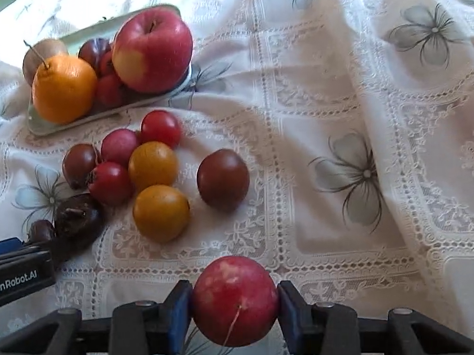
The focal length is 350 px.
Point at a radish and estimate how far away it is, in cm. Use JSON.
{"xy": [233, 301], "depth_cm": 11.8}
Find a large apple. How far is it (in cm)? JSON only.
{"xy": [152, 51], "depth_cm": 27.2}
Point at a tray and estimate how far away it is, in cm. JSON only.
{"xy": [107, 29], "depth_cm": 37.3}
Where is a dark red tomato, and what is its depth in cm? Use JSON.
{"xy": [160, 126], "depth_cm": 27.0}
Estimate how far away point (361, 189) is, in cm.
23.0
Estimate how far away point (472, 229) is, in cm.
17.2
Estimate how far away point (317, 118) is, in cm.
26.9
